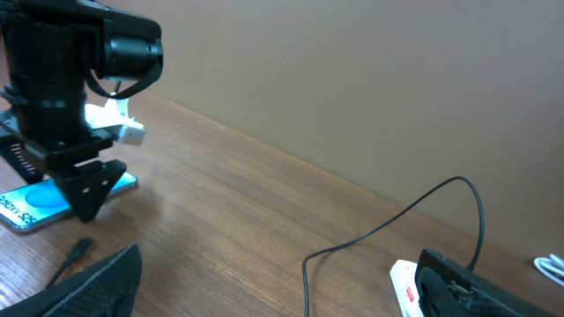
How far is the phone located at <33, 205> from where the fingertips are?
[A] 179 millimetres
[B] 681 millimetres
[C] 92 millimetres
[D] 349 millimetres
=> [D]
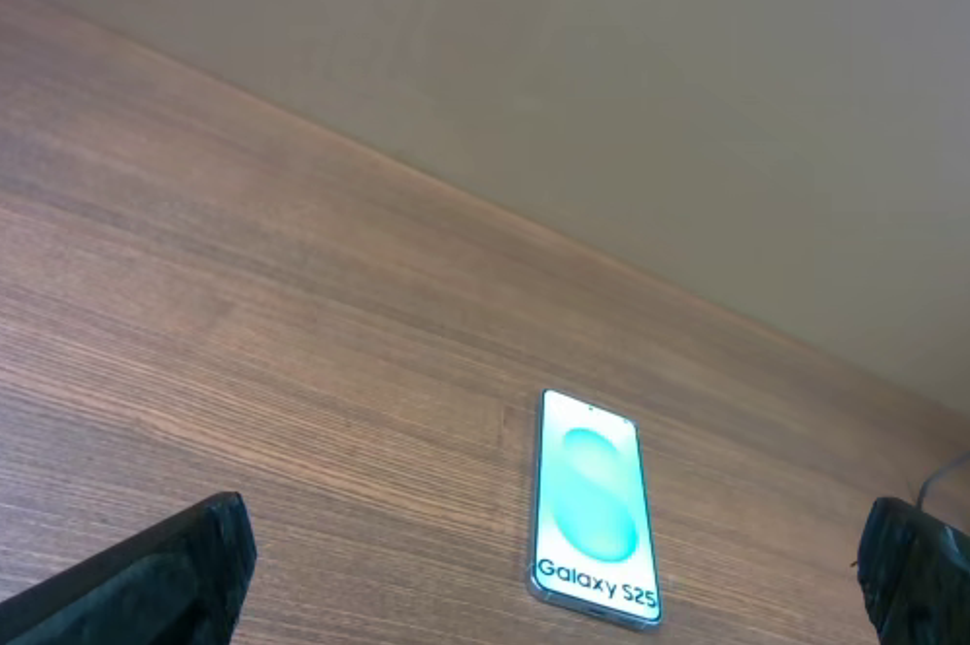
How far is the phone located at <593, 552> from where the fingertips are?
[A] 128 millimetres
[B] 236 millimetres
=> [B]
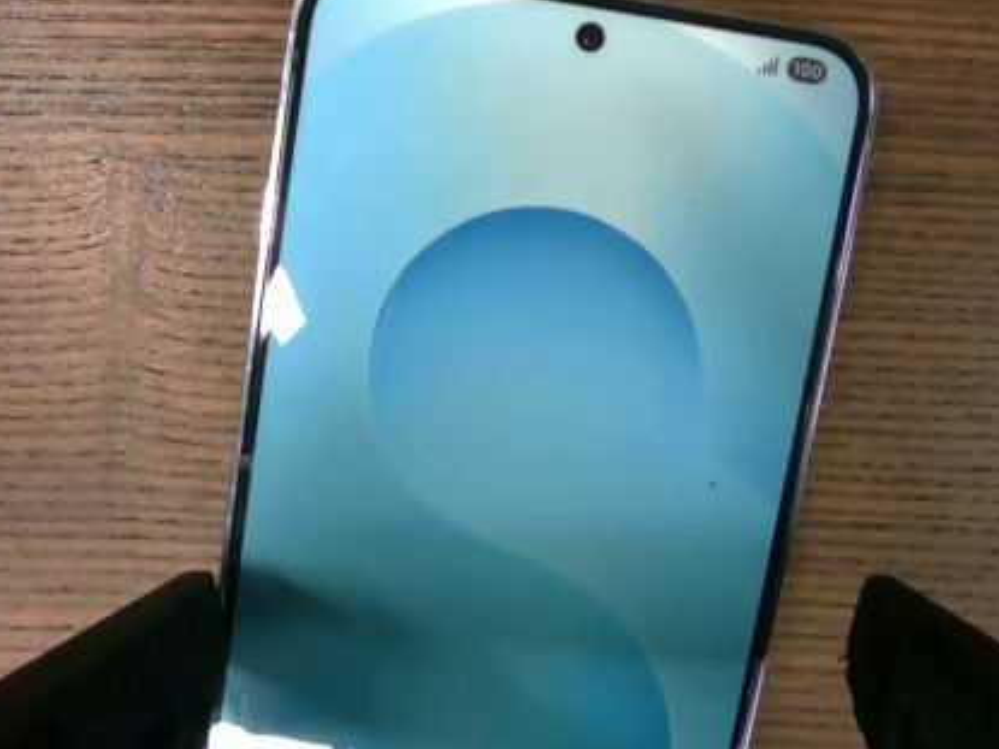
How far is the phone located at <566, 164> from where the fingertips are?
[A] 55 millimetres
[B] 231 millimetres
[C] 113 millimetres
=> [A]
